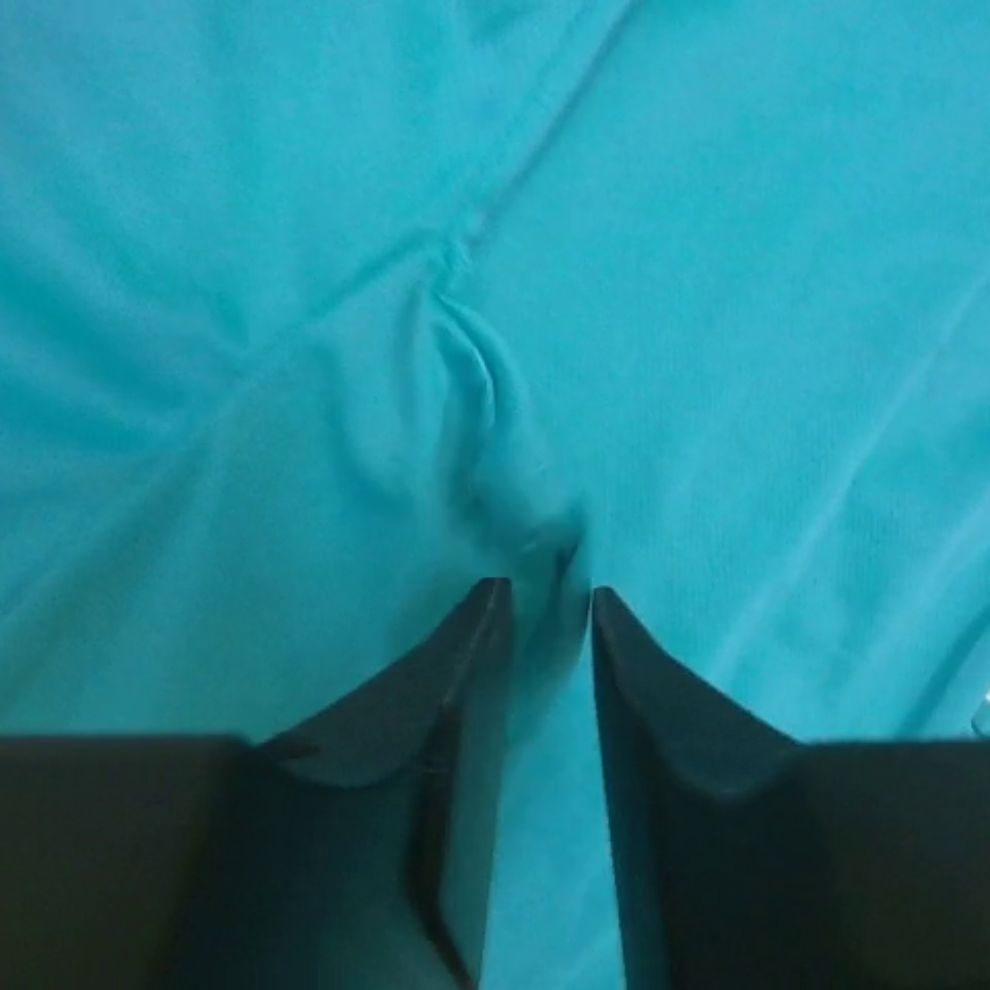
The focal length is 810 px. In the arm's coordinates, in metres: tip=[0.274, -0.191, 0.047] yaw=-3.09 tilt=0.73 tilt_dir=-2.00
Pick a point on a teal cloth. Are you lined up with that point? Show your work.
Teal cloth: pixel (782, 320)
Going straight down, the gripper lands at: (503, 561)
Gap right in the image ~ 0.070 m
Gap up in the image ~ 0.048 m
Image right, in the arm's axes = (cos(yaw), sin(yaw)) = (cos(-3.09), sin(-3.09)) = (-0.999, -0.052)
Image up, in the arm's axes = (-sin(yaw), cos(yaw)) = (0.052, -0.999)
Move = gap right * image right + gap up * image up = 0.070 * (-0.999, -0.052) + 0.048 * (0.052, -0.999) = (-0.067, -0.052) m
Goal = tip + move = (0.274, -0.191) + (-0.067, -0.052) = (0.207, -0.243) m
Length of the move = sqrt((-0.067)**2 + (-0.052)**2) = 0.085 m
Lined up (within 0.02 m)? 0.085 >= 0.02, so no
